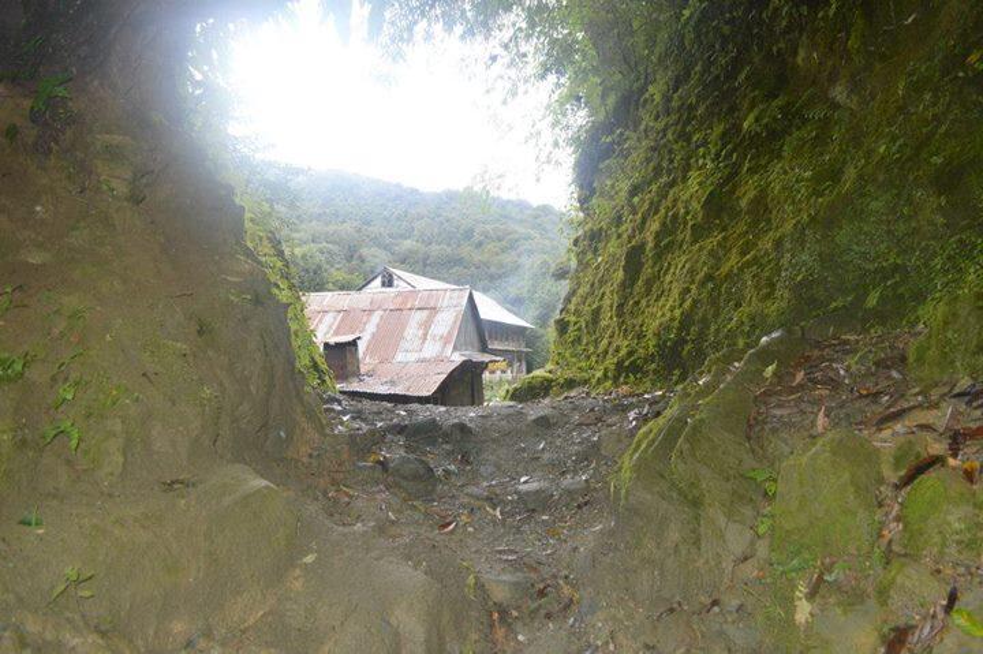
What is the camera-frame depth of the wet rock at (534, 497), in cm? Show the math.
Edge pixels: (516, 494), (553, 494)
Physical size parallel to the image plane ~ 28.5 cm
Apparent size = 553 - 516 = 37 px
Focal length ~ 560 px
Distance = focal length * physical size / apparent size = 560 * 28.5 / 37 = 431.4 cm
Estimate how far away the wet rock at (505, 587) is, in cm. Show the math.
Edge pixels: (481, 584), (531, 585)
Physical size parallel to the image plane ~ 27.6 cm
Apparent size = sqrt((531 - 481)**2 + (585 - 584)**2) = 50 px
Distance = focal length * physical size / apparent size = 560 * 27.6 / 50 = 309.1 cm
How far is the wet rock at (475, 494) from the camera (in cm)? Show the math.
Edge pixels: (461, 491), (493, 495)
Physical size parallel to the image plane ~ 24.8 cm
Apparent size = sqrt((493 - 461)**2 + (495 - 491)**2) = 32 px
Distance = focal length * physical size / apparent size = 560 * 24.8 / 32 = 434.0 cm
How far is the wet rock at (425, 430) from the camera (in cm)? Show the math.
Edge pixels: (403, 430), (442, 430)
Physical size parallel to the image plane ~ 38.3 cm
Apparent size = 442 - 403 = 39 px
Distance = focal length * physical size / apparent size = 560 * 38.3 / 39 = 549.9 cm
